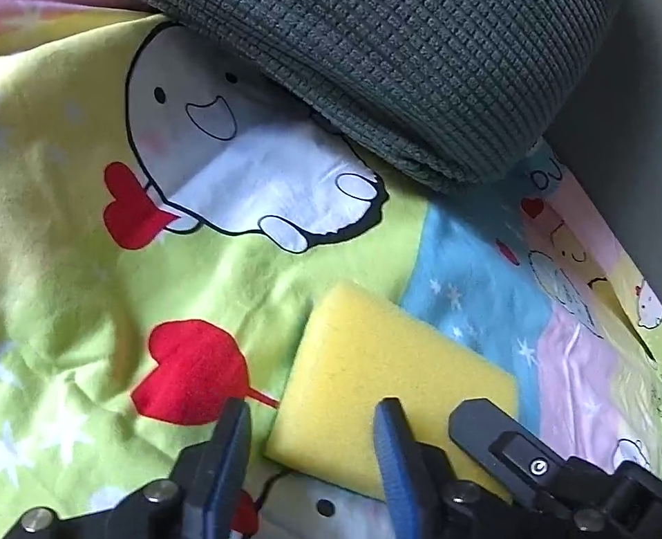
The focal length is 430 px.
1. Quick one: depth of the yellow sponge block at (387,379)? (Unit: mm)
If it isn't there, say "N/A".
130 mm.
2. distance camera the surface at (580,264)
(Unit: mm)
424 mm.
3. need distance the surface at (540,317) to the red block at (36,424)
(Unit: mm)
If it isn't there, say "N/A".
N/A
